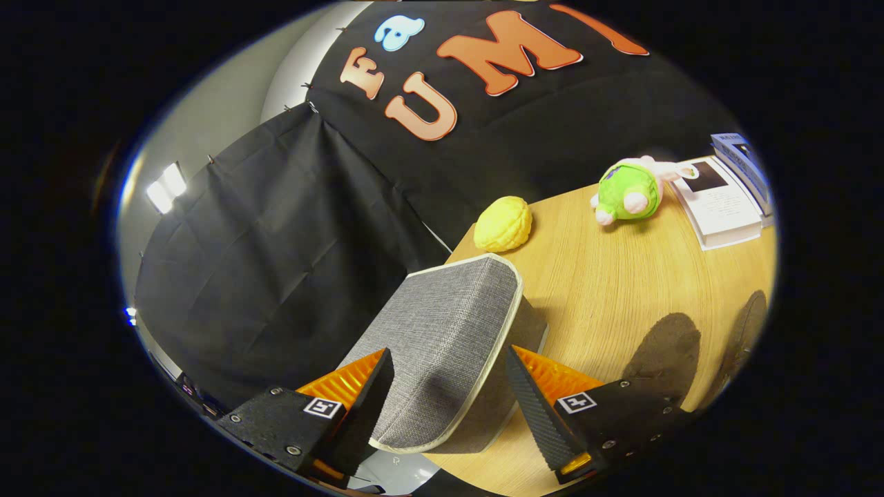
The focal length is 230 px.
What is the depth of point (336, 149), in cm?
99.2
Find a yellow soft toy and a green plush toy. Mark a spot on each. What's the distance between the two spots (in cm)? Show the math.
Yellow soft toy: pixel (501, 232), depth: about 52.7 cm
Green plush toy: pixel (627, 199), depth: about 26.1 cm
Gap across the image: about 15.8 cm
Depth gap = 52.7 - 26.1 = 26.6 cm
Distance = sqrt(gap across the image^2 + depth gap^2) = sqrt(15.8^2 + 26.6^2) = 30.9 cm
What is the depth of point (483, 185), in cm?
86.9
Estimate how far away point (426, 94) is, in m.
0.628
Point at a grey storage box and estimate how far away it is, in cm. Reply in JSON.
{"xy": [456, 315], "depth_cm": 21.8}
